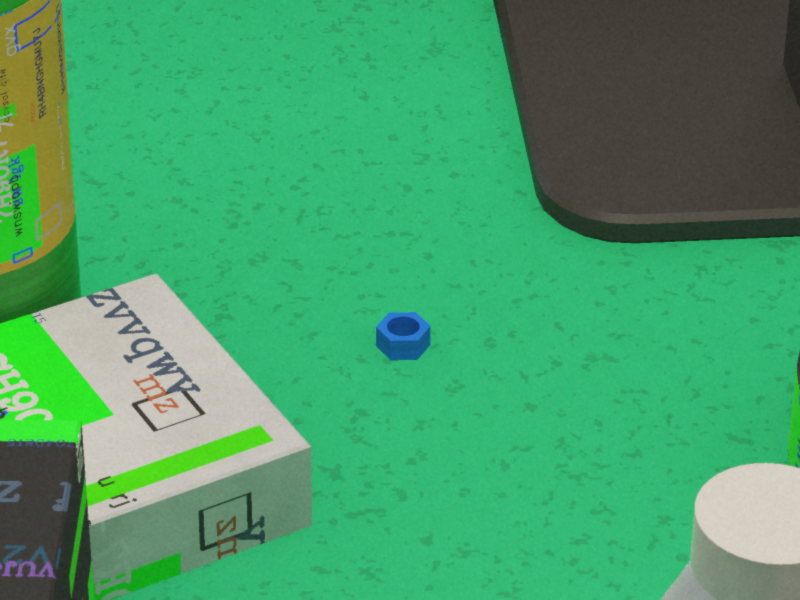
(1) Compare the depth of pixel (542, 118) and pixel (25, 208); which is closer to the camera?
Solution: pixel (25, 208)
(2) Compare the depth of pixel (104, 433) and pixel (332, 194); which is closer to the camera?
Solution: pixel (104, 433)
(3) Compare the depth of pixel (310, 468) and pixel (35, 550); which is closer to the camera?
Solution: pixel (35, 550)
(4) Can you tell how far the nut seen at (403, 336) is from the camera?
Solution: 79 centimetres
